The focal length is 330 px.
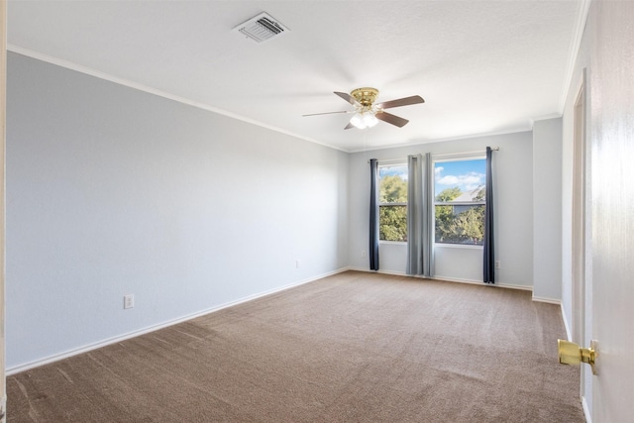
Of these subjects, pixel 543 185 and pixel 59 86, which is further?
pixel 543 185

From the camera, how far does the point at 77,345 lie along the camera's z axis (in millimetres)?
2857

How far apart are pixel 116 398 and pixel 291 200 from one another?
3536mm

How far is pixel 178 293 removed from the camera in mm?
3662

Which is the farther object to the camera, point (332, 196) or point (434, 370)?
point (332, 196)

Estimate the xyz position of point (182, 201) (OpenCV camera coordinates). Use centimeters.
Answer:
(-150, -11, 370)

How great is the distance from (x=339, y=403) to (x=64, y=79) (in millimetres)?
3333

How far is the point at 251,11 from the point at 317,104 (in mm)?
1822

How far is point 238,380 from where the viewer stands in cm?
240

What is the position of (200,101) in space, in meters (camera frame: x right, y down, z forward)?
(-1.34, -1.27, 3.82)

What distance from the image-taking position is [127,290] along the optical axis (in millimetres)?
3217

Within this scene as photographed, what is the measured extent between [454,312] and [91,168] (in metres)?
4.13

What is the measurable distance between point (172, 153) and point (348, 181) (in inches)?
153

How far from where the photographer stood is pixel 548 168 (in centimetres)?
429

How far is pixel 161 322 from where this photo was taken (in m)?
3.49

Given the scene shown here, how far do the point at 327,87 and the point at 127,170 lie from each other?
6.98 ft

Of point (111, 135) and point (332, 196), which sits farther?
point (332, 196)

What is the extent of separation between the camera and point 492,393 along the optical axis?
2.23 m

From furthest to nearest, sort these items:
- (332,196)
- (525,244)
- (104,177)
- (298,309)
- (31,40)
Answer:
(332,196)
(525,244)
(298,309)
(104,177)
(31,40)

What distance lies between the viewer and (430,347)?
2.99m

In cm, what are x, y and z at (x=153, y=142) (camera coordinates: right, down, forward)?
(-170, -72, 344)

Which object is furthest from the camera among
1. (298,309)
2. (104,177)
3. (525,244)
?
(525,244)

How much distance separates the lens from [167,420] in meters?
1.96
